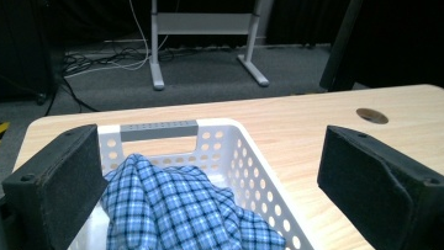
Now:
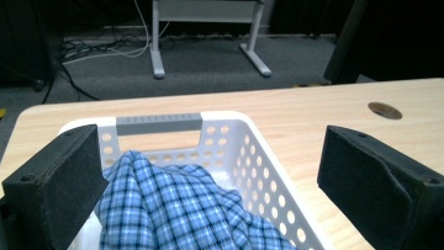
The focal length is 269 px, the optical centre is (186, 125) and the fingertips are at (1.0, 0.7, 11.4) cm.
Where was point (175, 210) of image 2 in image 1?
[174, 202]
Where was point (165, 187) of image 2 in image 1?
[165, 184]
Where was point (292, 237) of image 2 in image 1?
[279, 227]
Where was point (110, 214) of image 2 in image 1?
[117, 208]
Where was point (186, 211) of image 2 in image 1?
[183, 203]
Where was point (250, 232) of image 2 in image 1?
[242, 224]
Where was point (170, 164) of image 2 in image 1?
[170, 166]
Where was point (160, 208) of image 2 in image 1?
[161, 202]
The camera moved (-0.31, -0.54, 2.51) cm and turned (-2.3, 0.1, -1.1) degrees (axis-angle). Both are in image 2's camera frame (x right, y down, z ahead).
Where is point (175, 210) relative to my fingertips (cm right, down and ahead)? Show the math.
Match in image 1: (174, 202)
Lens distortion: small
Corrected for the turn = (174, 202) rotated by (2.3, -0.1, 1.1) degrees = (172, 190)
Shift in y = 190 - 210 = -20 px
Pixels from centre = 190 - 125 = 65 px
Depth = (focal length * move down - pixels from centre * move ahead) / shift = (269 * (-0.54) - 65 * 2.51) / (-20) = (-145.26 - 163.15) / (-20) = -308.41 / (-20) = 15.4 cm
Right of the camera = (x - centre x) * depth / focal length = (175 - 186) * 15.4 / 269 = -0.6 cm
Down from the camera = (y - centre y) * depth / focal length = (210 - 125) * 15.4 / 269 = 4.9 cm
Offset = (right, down, depth) - fingertips = (-0.6, 4.9, 15.4) - (1.0, 0.7, 11.4) = (-1.6, 4.2, 4.0) cm
If I closed now, would that point be between the fingertips? no
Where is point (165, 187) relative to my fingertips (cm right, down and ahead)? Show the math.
Match in image 1: (165, 184)
Lens distortion: small
Corrected for the turn = (165, 184) rotated by (2.3, -0.1, 1.1) degrees = (164, 172)
Shift in y = 172 - 187 = -15 px
Pixels from centre = 172 - 125 = 47 px
Depth = (focal length * move down - pixels from centre * move ahead) / shift = (269 * (-0.54) - 47 * 2.51) / (-15) = (-145.26 - 117.97) / (-15) = -263.23 / (-15) = 17.5 cm
Right of the camera = (x - centre x) * depth / focal length = (165 - 186) * 17.5 / 269 = -1.4 cm
Down from the camera = (y - centre y) * depth / focal length = (187 - 125) * 17.5 / 269 = 4.0 cm
Offset = (right, down, depth) - fingertips = (-1.4, 4.0, 17.5) - (1.0, 0.7, 11.4) = (-2.4, 3.3, 6.1) cm
If I closed now, would that point be between the fingertips? no
